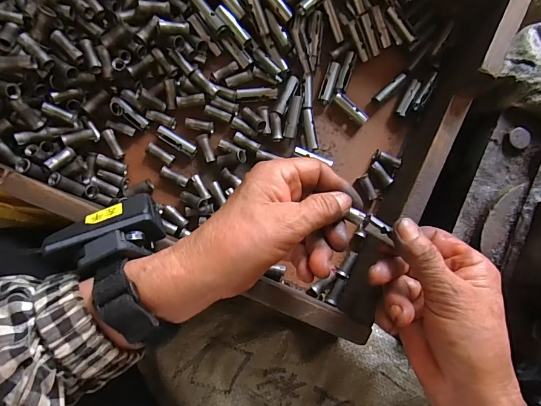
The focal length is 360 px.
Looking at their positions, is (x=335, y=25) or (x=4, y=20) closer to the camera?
(x=4, y=20)

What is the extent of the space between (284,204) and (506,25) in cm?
22.6

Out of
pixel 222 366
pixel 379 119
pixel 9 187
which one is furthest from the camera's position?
pixel 379 119

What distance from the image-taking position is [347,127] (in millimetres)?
345

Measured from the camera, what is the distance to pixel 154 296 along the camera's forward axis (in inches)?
8.22

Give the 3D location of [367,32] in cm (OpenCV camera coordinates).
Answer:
(8.9, -15.5, 33.6)

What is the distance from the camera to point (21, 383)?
0.19m

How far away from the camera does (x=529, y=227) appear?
0.29m

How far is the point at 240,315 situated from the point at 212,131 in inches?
6.77

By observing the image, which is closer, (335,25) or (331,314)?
(331,314)

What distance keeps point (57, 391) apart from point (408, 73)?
373 mm

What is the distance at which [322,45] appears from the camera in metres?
0.34

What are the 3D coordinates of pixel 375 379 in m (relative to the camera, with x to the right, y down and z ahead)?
(0.095, 0.160, 0.308)

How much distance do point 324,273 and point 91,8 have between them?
27.3 centimetres

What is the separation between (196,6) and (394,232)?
25.0 cm

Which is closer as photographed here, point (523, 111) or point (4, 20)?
point (4, 20)

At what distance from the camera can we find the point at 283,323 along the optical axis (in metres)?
0.33

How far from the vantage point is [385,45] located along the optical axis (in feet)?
1.13

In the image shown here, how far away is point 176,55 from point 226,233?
189 mm

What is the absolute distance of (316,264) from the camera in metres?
0.23

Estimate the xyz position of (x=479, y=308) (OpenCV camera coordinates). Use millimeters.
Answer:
(128, 65, 211)

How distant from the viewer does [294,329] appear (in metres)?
0.33

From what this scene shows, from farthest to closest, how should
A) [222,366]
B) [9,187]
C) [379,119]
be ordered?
[379,119]
[222,366]
[9,187]
